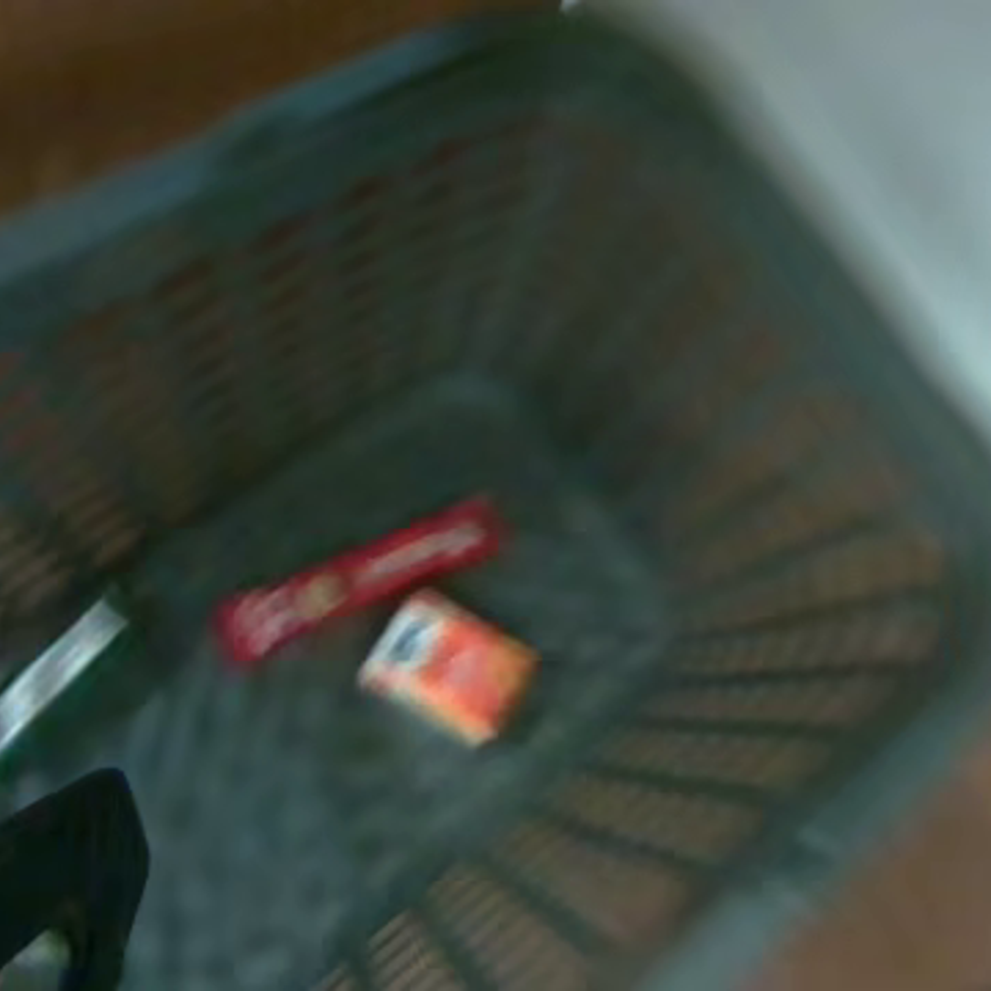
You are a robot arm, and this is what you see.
lateral correction for the red stick pack at pixel (441, 540) (m; count right as positive) = -0.08
forward reach from the jaw tips to the orange carton at pixel (450, 664) (m) = 0.31
forward end effector travel left to the red stick pack at pixel (441, 540) (m) = 0.38
